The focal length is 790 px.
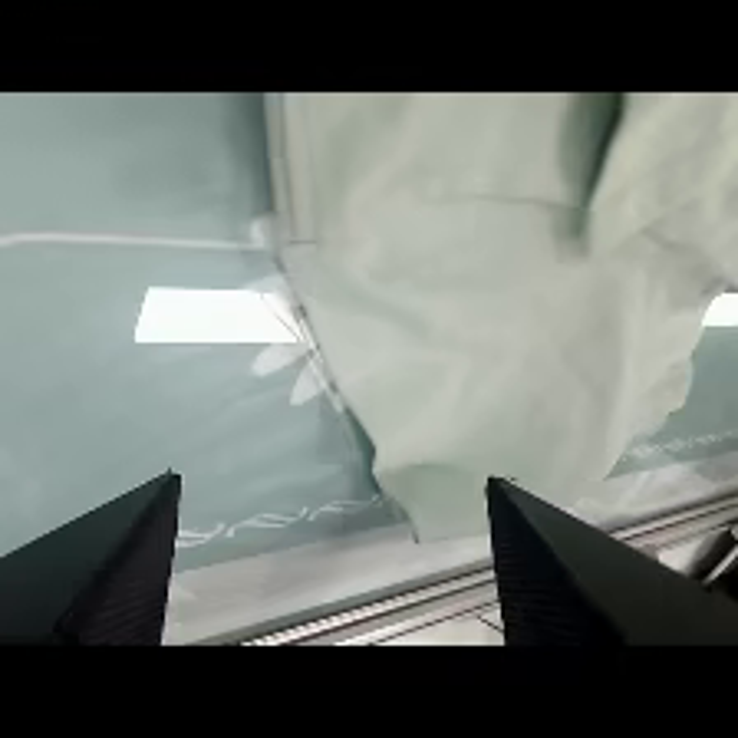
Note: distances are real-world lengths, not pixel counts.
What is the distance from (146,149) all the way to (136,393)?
0.242 feet

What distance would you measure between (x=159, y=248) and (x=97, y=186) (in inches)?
0.96

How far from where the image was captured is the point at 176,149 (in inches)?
7.59

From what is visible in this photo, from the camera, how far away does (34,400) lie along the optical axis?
0.703ft

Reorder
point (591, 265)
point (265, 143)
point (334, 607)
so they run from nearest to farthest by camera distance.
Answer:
point (265, 143)
point (591, 265)
point (334, 607)

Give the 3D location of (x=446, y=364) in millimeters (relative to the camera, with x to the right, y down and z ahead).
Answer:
(39, -7, 299)

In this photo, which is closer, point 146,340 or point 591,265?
point 146,340

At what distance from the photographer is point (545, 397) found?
0.35 m

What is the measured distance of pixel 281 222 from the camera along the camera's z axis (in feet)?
0.72

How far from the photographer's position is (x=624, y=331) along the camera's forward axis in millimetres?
353

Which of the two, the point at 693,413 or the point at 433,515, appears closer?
the point at 433,515

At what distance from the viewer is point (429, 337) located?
11.16 inches

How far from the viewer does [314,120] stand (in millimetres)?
207

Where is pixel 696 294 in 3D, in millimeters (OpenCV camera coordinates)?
(164, -40, 368)

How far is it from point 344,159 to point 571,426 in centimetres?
21.5

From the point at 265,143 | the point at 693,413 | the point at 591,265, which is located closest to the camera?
the point at 265,143

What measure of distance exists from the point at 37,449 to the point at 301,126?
4.57 inches

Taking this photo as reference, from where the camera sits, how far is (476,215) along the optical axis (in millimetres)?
259

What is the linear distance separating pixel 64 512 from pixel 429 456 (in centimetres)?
15.1

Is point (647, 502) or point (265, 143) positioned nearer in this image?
point (265, 143)

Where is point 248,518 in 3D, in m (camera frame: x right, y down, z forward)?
(-0.036, 0.051, 0.296)

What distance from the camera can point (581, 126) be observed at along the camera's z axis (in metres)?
0.26

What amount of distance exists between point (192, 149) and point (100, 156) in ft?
0.07
